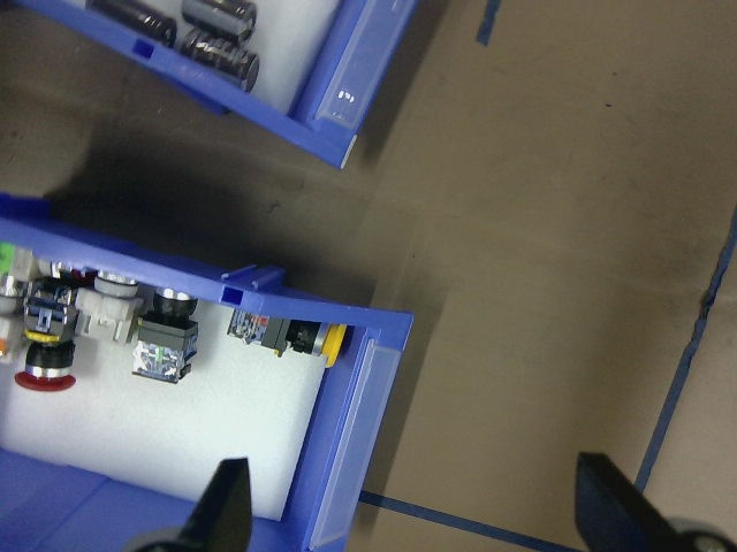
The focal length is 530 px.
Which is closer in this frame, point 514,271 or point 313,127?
point 313,127

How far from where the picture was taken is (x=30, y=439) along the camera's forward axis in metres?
0.408

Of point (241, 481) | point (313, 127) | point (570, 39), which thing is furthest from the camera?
point (570, 39)

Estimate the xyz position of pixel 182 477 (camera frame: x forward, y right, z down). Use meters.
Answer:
(0.417, -0.149, 0.159)

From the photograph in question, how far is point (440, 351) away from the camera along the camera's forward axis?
0.433 metres

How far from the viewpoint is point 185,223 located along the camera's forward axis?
0.421 m

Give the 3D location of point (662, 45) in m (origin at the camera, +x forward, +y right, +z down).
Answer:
(0.408, 0.223, -0.177)

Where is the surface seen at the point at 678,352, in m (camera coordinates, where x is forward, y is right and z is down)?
(0.434, 0.249, 0.063)

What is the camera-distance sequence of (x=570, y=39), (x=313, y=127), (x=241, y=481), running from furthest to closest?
(x=570, y=39)
(x=313, y=127)
(x=241, y=481)

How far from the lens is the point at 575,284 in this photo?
42.7cm

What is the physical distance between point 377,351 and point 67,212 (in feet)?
0.900

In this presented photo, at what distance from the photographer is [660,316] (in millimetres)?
430

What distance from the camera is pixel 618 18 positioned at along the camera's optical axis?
15.98 inches

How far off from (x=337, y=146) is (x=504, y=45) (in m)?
0.172

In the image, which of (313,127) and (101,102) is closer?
(313,127)

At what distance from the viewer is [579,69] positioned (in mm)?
410

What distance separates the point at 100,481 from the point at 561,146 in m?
0.440

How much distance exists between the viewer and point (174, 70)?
11.98 inches

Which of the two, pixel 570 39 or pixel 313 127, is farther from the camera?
pixel 570 39

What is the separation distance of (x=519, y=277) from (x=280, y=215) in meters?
0.197

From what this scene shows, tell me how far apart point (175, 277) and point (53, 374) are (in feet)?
0.535

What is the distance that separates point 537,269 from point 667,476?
8.24 inches

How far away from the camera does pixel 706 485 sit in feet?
1.463
